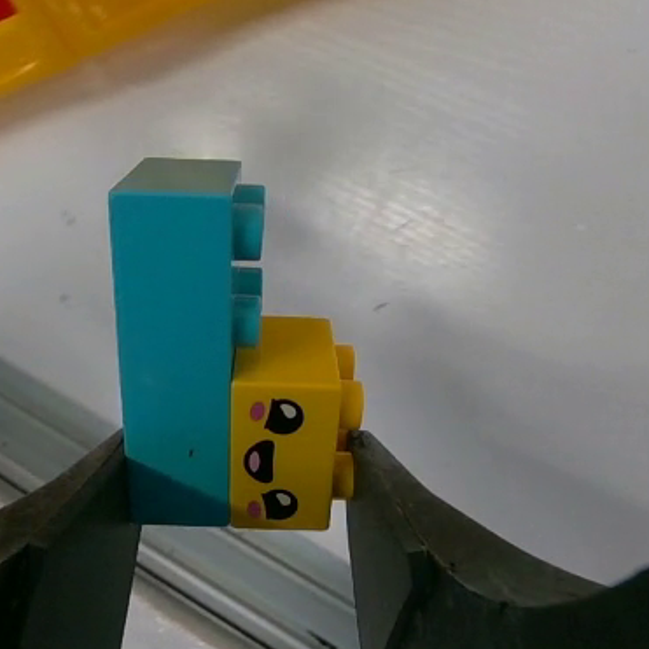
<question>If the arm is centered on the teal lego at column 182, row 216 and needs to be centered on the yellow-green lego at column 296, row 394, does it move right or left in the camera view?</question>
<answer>right</answer>
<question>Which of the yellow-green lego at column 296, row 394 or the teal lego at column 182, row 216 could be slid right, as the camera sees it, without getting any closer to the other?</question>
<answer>the yellow-green lego</answer>
